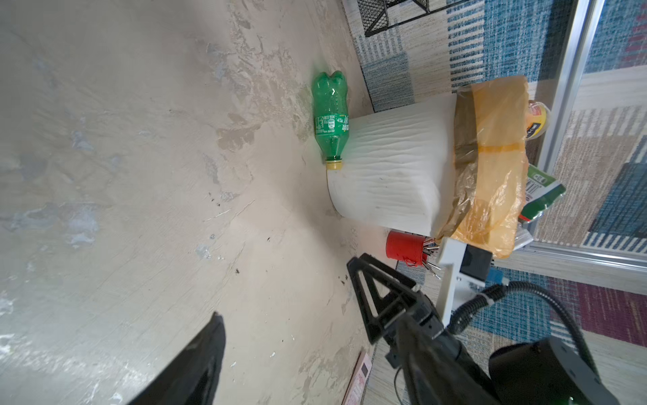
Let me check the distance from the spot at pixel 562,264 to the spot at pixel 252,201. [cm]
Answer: 97.9 cm
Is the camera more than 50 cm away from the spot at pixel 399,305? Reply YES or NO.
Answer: NO
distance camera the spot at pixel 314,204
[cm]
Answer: 44.7 cm
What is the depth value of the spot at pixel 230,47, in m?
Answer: 0.289 m
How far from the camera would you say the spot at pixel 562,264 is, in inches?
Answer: 28.0 in
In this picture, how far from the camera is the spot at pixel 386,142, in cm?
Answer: 39.1 cm
